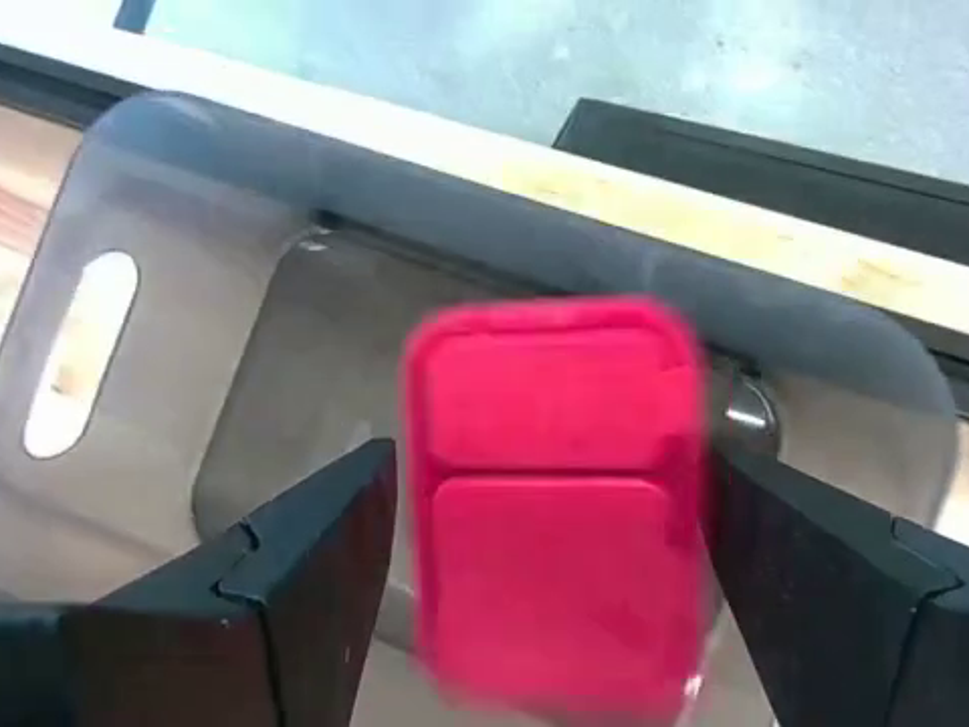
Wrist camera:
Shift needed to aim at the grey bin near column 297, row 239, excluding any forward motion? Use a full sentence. The in-plane displacement between the gripper axis and the grey bin amounts to 82 millimetres to the left and 15 millimetres up.
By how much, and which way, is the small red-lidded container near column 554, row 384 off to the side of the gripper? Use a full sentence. The TCP must translate sideways to align with the small red-lidded container, by 3 millimetres to the left.
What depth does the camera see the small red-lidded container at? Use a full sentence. From the viewpoint of this photo, the small red-lidded container is 96 millimetres away.
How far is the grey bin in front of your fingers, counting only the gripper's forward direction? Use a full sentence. In the pointing direction, the distance still to close between the jaws and the grey bin is 136 millimetres.
